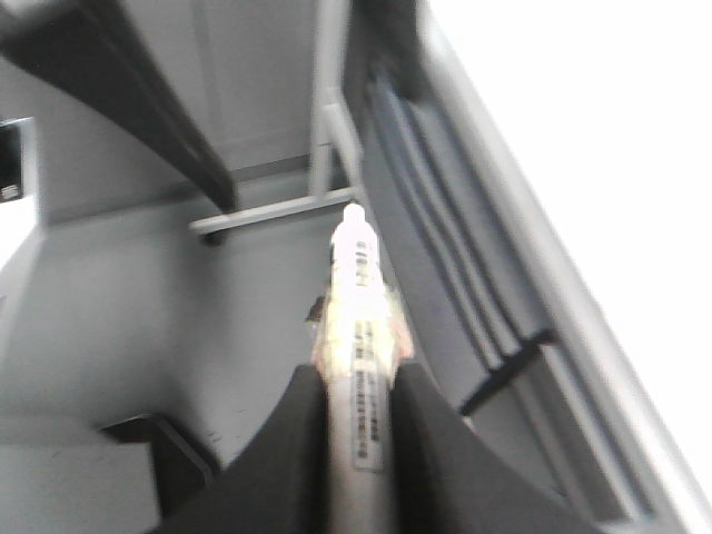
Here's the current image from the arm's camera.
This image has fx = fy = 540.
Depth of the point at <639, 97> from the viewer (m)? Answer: 0.308 metres.
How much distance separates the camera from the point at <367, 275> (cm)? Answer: 14.4 centimetres.
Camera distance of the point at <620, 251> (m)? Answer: 0.312 metres.
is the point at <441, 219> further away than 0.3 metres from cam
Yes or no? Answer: Yes.
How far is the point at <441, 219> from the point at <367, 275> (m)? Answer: 0.416 metres.
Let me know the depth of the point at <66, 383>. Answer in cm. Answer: 110.2 centimetres.
